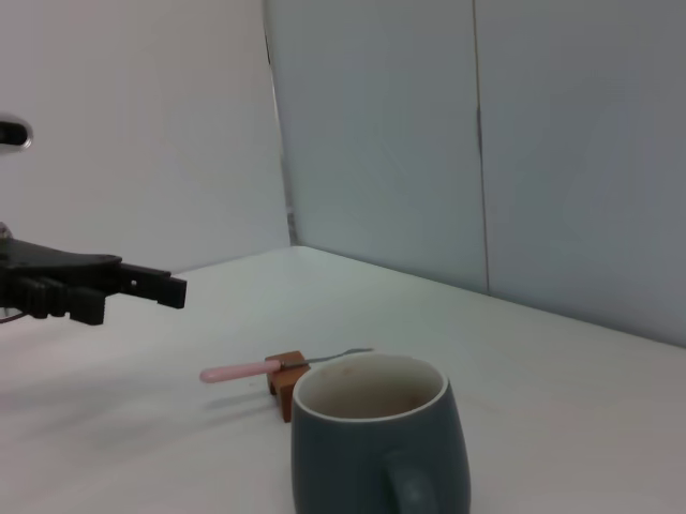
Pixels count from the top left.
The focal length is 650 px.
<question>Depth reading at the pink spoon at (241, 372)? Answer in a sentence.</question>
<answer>The range from the camera to the pink spoon at (241, 372) is 49.2 cm.</answer>
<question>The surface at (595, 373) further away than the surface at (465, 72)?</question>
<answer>nope</answer>
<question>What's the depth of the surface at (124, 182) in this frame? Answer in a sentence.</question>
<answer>The z-distance from the camera to the surface at (124, 182) is 87.4 cm.</answer>
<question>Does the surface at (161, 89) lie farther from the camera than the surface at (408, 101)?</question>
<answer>yep</answer>
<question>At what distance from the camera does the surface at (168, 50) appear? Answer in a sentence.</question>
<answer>The estimated depth of the surface at (168, 50) from the camera is 88.0 cm.</answer>
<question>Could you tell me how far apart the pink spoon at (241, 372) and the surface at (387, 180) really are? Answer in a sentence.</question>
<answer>The vector from the pink spoon at (241, 372) to the surface at (387, 180) has a length of 39.5 cm.</answer>
